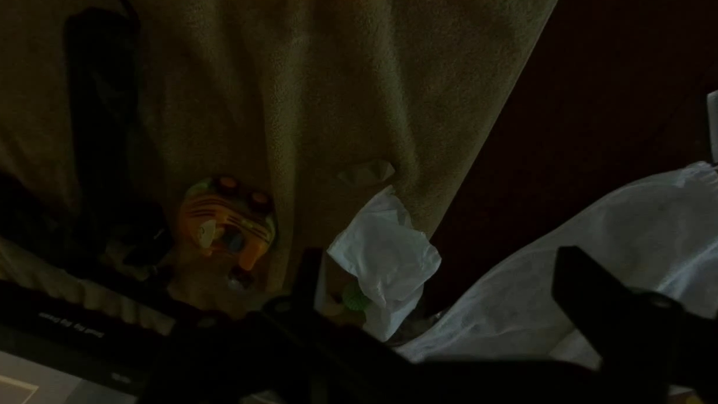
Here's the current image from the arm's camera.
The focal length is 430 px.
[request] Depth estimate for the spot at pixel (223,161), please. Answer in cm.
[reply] 52
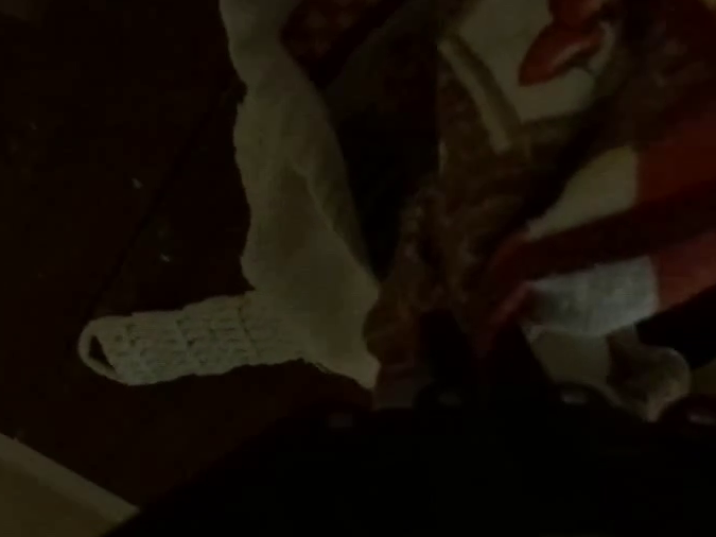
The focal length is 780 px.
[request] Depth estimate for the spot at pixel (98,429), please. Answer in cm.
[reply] 45
